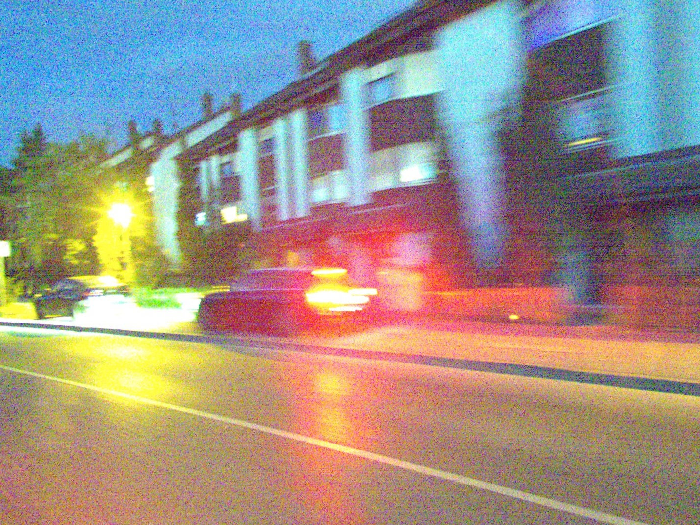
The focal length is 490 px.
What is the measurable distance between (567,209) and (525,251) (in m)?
1.09

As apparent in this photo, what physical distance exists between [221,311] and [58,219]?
23.2 m

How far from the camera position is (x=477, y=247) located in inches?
418

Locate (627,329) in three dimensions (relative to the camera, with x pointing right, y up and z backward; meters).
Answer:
(4.99, -1.16, -8.70)

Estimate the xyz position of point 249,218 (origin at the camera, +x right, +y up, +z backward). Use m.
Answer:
(-4.95, 2.12, -24.45)

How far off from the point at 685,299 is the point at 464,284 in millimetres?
3993

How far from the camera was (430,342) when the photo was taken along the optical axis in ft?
29.2

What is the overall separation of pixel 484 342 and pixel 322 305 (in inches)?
127

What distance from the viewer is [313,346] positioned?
30.6 ft

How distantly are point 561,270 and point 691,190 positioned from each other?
2649mm

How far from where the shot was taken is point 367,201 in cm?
1602

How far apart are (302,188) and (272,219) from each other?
2.37m

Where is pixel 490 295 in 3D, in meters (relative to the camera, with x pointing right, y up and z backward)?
(3.01, -0.70, -10.47)

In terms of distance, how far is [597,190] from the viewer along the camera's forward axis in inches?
403

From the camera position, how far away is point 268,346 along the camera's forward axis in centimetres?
997

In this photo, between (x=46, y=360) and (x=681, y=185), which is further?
(x=46, y=360)

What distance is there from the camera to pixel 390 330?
10789 mm

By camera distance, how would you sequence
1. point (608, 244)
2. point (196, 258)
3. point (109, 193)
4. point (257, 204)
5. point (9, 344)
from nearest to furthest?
point (608, 244), point (9, 344), point (196, 258), point (257, 204), point (109, 193)

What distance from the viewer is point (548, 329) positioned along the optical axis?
9.45m

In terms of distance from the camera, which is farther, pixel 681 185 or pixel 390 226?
pixel 390 226

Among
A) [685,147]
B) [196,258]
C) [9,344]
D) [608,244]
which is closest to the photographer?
[685,147]

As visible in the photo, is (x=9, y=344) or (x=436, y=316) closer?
(x=436, y=316)

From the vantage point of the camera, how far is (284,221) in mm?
21574
